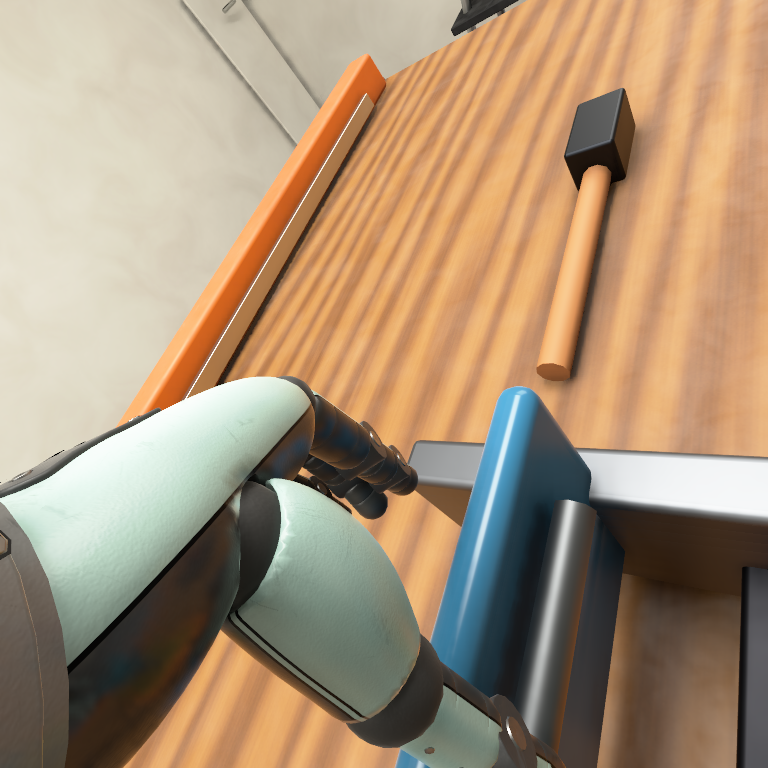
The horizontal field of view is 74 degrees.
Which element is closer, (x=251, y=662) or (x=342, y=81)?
(x=251, y=662)

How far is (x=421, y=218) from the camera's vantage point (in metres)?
0.717

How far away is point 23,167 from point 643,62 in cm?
278.4

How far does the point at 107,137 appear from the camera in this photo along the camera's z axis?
2.706 meters

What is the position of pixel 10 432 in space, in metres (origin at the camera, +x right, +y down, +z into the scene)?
(-1.724, 0.224, 2.339)

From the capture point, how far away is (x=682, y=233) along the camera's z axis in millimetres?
442

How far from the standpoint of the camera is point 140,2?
286.4 centimetres

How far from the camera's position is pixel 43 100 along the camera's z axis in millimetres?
2484

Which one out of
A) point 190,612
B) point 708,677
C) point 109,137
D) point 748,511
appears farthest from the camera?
point 109,137

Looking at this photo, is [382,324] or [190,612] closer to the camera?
[190,612]

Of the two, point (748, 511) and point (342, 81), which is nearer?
point (748, 511)

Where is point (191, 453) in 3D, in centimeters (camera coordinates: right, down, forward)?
(-3.1, 1.1, 8.2)

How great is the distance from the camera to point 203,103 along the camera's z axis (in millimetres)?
3143

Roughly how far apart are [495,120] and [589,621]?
727 millimetres

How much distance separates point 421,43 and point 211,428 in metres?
3.799

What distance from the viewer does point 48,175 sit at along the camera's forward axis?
2.490 metres

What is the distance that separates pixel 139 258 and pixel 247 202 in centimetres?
87.6

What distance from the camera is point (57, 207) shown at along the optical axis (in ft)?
8.252

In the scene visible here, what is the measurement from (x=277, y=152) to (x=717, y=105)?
11.549ft

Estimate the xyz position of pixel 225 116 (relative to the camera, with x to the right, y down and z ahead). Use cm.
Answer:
(-102.0, -172.1, 325.9)

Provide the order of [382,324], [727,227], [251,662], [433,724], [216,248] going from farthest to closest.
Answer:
[216,248] > [382,324] > [251,662] > [727,227] > [433,724]

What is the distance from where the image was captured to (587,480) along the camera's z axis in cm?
23.7

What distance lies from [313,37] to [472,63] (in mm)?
3100
